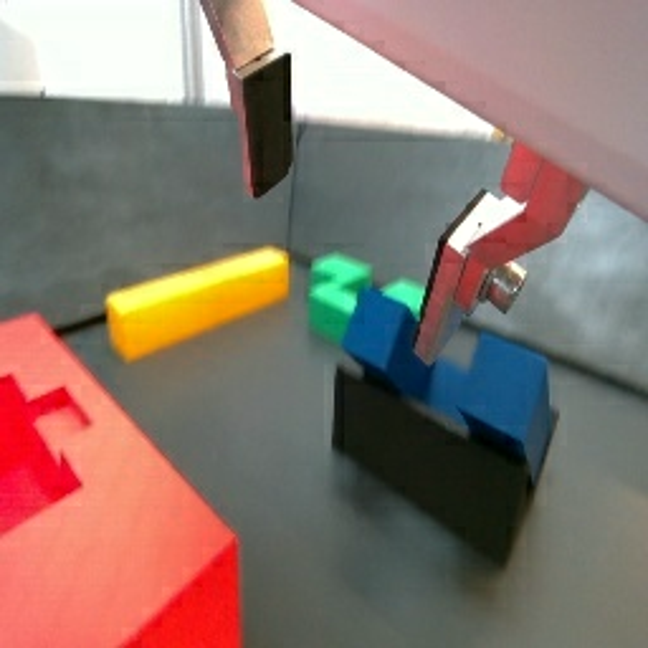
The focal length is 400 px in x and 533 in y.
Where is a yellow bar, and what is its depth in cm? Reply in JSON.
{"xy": [145, 317], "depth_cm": 35.6}
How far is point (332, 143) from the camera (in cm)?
64.0
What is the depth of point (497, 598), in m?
0.196
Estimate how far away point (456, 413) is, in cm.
24.7
